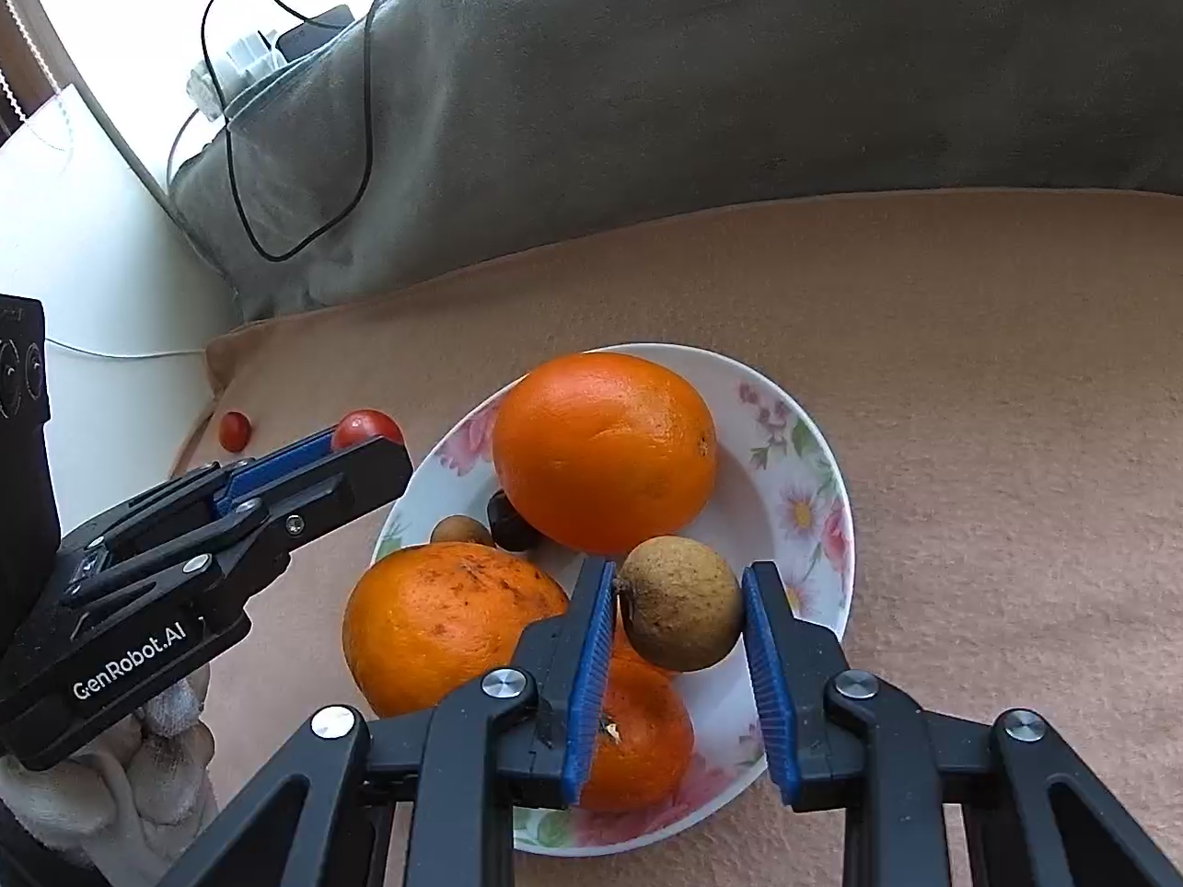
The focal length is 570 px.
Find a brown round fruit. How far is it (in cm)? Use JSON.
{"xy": [676, 589], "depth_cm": 11.0}
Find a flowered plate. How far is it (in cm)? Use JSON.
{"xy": [778, 505], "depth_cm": 17.1}
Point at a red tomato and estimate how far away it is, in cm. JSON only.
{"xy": [364, 422], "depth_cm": 14.9}
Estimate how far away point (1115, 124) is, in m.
0.172
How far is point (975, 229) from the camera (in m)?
0.221
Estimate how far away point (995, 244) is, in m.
0.213
